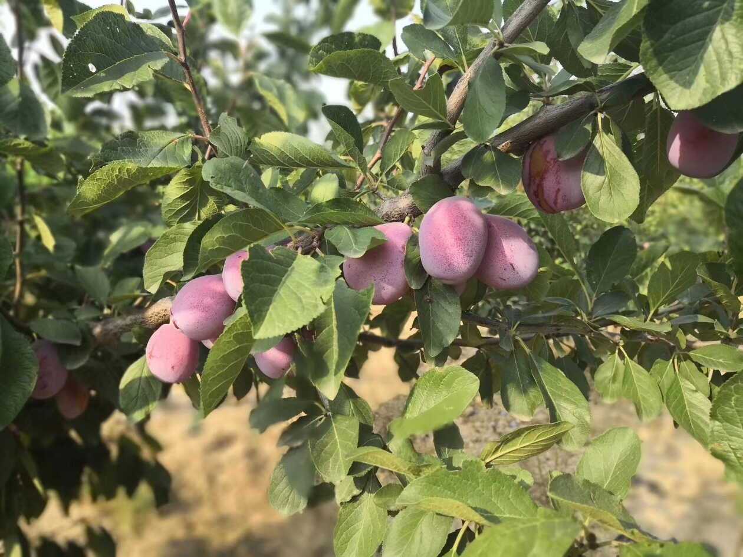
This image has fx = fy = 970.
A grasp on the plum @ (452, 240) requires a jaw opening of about 0.036 m.
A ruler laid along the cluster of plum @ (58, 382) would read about 0.066 m.
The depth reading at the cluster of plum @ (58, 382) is 0.747 m.
